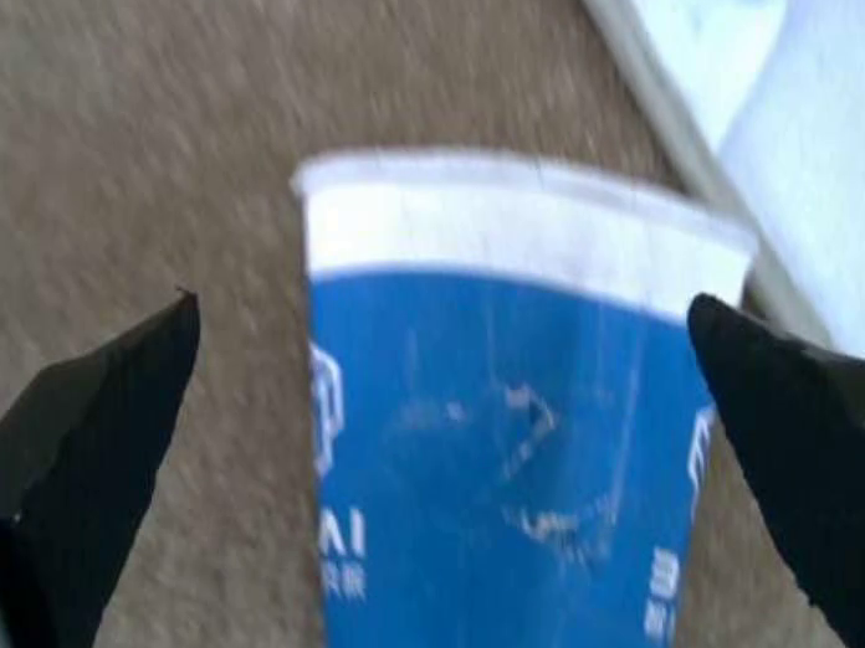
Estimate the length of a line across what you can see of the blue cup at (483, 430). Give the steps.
Actual span ≈ 10.0 cm
Opposite edges: (313, 431), (711, 430)
Span in the image = √((711 − 313)² + (431 − 430)²) = 398 px
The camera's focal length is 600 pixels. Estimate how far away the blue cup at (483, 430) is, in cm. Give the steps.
Depth = focal length × actual span ÷ span in the image = 600 × 10.0 ÷ 398 = 15.1 cm
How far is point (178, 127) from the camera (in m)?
0.162
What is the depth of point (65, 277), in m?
0.153
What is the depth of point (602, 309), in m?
0.146
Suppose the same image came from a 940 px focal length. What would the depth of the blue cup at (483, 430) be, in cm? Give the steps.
Depth = focal length × actual span ÷ span in the image = 940 × 10.0 ÷ 398 = 23.6 cm
